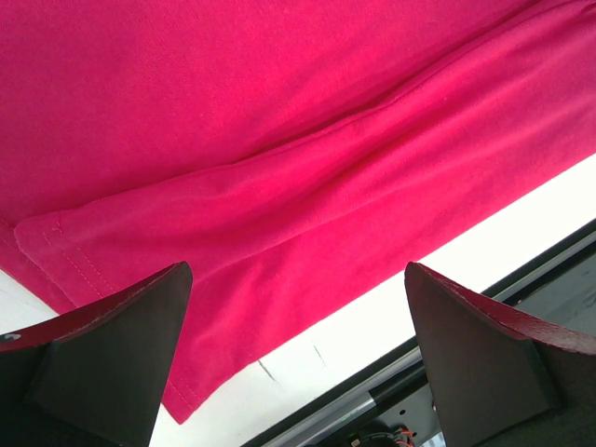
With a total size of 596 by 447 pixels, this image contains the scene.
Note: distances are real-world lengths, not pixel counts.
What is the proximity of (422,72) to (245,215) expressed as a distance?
13.8 cm

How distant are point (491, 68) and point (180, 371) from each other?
0.278 meters

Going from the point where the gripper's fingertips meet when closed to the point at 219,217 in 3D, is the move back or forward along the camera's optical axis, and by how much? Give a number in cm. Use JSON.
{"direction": "forward", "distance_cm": 6.6}

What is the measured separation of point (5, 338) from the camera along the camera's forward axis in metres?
0.077

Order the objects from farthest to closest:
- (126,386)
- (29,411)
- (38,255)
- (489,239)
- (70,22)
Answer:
(489,239) > (38,255) > (70,22) > (126,386) > (29,411)

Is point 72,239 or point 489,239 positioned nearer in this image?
point 72,239

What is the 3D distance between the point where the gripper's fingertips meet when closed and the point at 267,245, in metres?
0.074

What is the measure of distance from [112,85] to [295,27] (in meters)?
0.098

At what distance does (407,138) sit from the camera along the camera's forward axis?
0.749 feet

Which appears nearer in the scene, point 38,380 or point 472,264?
point 38,380

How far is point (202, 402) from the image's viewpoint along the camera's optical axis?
241 mm

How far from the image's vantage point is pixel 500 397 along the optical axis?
7.9 cm

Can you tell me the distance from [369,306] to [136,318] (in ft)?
0.698

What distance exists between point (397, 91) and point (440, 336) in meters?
0.156

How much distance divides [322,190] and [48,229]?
5.84 inches

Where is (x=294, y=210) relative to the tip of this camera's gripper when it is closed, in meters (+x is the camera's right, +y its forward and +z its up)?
(-0.002, 0.074, 0.028)

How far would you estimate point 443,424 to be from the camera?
11.0 centimetres

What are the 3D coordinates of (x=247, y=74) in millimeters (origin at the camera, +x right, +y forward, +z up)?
(-28, 194, 83)

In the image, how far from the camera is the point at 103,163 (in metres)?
0.189

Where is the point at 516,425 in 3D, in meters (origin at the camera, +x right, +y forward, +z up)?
(0.044, 0.073, -0.040)

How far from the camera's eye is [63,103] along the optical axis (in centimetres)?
17.4

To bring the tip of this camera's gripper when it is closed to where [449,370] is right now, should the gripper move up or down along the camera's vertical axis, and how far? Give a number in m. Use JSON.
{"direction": "down", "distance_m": 0.024}

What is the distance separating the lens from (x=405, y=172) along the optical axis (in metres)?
0.234

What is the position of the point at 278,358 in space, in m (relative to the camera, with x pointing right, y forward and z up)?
(-0.016, 0.278, -0.099)

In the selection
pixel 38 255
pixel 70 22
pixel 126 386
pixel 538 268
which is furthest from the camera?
pixel 538 268

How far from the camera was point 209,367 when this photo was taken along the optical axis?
243 mm

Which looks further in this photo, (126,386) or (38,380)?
(126,386)
